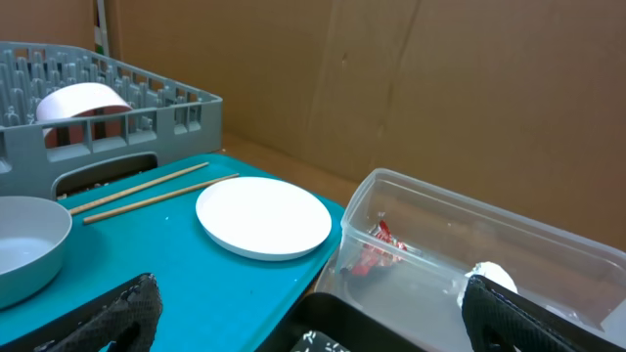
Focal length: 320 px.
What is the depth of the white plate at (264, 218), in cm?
42.4
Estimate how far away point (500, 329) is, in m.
0.077
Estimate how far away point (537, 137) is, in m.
0.496
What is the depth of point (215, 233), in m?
0.384
